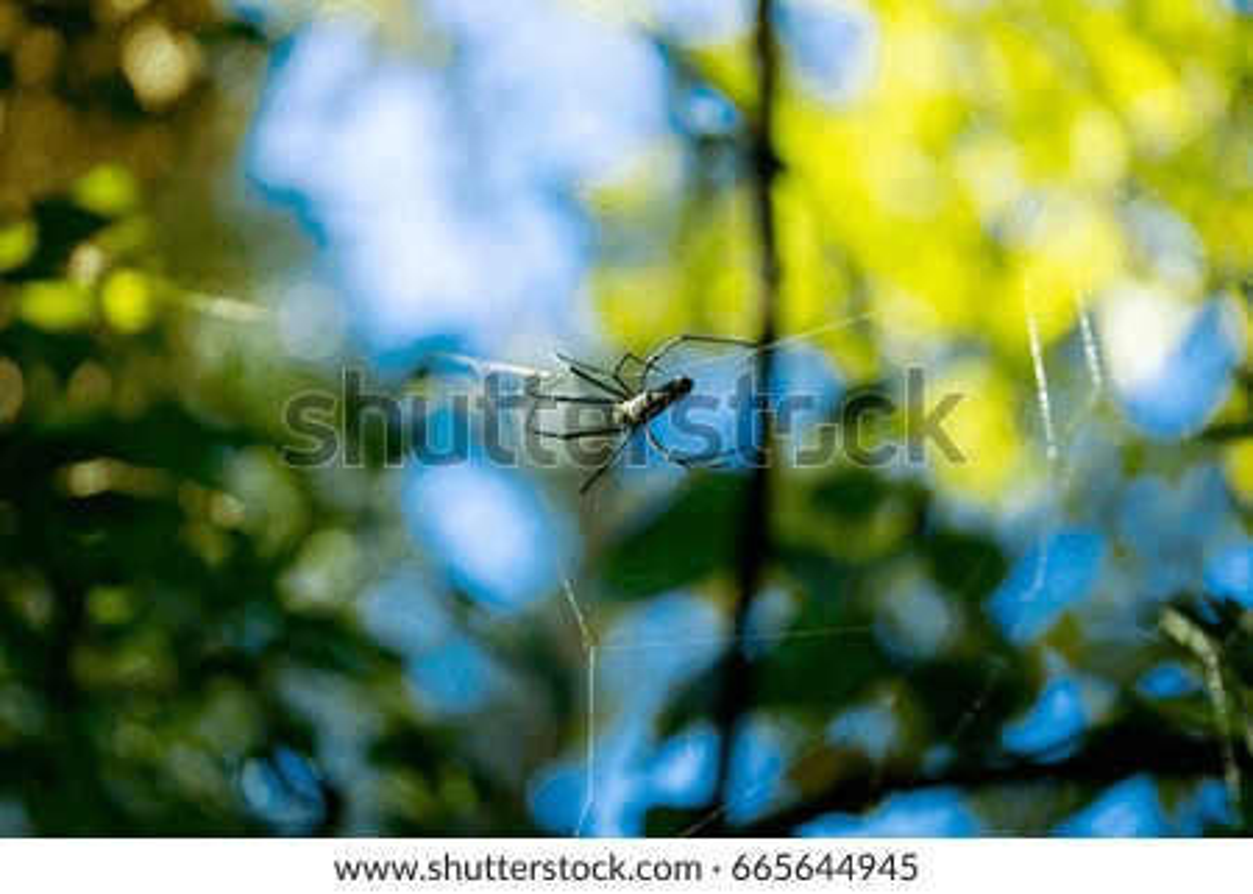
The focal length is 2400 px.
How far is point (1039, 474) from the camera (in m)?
1.088
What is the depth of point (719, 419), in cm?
109.5
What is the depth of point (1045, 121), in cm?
110.4
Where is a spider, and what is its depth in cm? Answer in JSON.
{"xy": [633, 402], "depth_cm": 109.1}
